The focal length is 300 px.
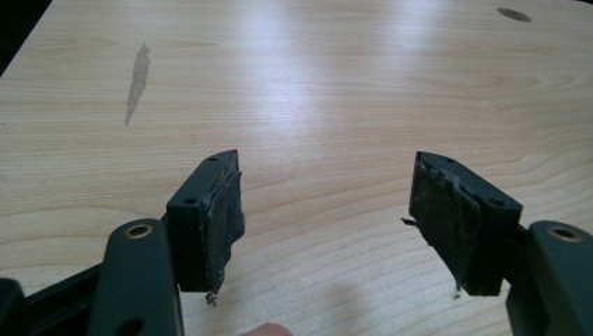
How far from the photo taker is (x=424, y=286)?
0.127 metres

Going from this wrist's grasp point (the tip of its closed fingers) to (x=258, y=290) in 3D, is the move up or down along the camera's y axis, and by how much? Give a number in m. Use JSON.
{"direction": "down", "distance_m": 0.045}

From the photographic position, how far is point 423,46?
0.980 feet

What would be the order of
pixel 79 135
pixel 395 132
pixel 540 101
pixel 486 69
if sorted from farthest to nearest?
pixel 486 69, pixel 540 101, pixel 395 132, pixel 79 135

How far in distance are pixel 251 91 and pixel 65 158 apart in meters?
0.110

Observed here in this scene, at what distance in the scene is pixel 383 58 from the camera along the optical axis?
26.8 centimetres

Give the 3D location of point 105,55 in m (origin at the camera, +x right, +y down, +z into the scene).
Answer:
(-0.131, -0.077, 0.206)

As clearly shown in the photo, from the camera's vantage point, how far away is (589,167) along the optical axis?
20.2cm

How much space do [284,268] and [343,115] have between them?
11.3 cm

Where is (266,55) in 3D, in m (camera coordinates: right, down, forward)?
(-0.024, -0.089, 0.240)

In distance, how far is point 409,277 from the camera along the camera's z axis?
12.8 cm

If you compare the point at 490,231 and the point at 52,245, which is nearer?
the point at 490,231

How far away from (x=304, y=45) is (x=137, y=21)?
0.450ft

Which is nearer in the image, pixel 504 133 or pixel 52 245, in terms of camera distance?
pixel 52 245

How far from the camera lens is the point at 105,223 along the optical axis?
124 mm

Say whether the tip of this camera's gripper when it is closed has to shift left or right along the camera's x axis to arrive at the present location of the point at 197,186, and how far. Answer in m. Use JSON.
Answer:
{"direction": "left", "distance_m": 0.034}

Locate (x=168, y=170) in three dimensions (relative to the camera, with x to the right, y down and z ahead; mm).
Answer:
(-63, 1, 148)

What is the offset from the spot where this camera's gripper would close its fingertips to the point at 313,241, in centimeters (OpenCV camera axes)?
(-0.2, 3.0, 2.2)

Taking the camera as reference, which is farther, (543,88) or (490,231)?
(543,88)

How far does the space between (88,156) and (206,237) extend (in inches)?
4.48

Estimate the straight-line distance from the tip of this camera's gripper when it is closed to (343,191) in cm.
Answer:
4.7

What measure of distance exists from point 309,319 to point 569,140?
0.782ft

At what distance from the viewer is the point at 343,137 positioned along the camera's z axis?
18.5cm

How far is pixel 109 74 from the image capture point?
19.2 centimetres

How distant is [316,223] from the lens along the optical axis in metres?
0.140

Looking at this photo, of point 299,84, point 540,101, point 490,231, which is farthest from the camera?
point 540,101

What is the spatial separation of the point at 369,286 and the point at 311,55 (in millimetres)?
192
